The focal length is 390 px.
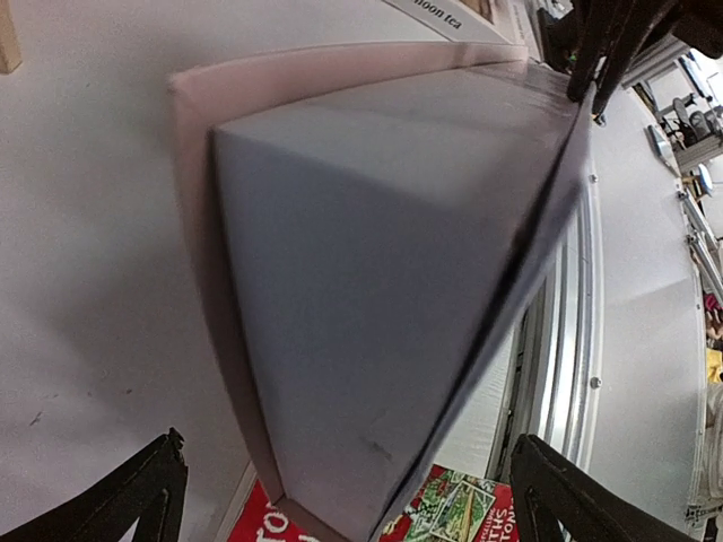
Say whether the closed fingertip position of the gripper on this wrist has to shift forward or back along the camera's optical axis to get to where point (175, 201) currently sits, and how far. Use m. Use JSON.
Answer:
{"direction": "forward", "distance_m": 0.100}

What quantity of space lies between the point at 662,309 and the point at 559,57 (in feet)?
1.33

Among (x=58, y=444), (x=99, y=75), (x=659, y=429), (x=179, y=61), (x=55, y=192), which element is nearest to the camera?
(x=58, y=444)

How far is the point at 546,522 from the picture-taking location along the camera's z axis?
7.5 cm

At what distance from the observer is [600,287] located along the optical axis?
336 mm

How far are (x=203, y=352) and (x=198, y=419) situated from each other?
3.4cm

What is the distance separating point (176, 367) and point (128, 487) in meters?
0.11

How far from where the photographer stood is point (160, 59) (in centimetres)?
20.9

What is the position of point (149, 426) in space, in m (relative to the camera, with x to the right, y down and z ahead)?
(-0.097, 0.078, 0.158)

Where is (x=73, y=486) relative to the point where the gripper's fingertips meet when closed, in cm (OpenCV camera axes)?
(-13.3, 5.4, 3.8)

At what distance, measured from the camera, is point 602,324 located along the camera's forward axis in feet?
1.06

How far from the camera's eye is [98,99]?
0.18 meters

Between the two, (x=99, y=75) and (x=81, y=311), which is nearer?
(x=81, y=311)

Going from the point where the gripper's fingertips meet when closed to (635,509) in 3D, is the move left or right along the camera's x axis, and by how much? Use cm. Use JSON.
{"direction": "right", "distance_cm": 5.7}

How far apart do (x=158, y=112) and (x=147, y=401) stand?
16.4 cm

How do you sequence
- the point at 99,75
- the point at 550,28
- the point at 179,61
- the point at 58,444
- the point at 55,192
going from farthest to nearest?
the point at 550,28
the point at 179,61
the point at 99,75
the point at 55,192
the point at 58,444

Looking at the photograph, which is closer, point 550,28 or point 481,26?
point 481,26

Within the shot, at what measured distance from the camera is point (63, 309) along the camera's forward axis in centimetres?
15.3

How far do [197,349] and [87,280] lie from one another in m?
0.07

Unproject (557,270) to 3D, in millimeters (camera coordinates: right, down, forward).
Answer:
(184, 5, 310)

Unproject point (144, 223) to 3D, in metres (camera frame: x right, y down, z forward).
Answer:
(-0.109, -0.022, 0.183)

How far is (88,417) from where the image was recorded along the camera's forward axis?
145mm

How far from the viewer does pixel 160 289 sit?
179 millimetres

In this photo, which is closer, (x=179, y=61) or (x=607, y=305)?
(x=179, y=61)

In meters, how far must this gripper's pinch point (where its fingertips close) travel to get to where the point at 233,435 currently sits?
0.11

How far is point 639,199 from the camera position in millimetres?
477

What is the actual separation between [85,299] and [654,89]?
5495 mm
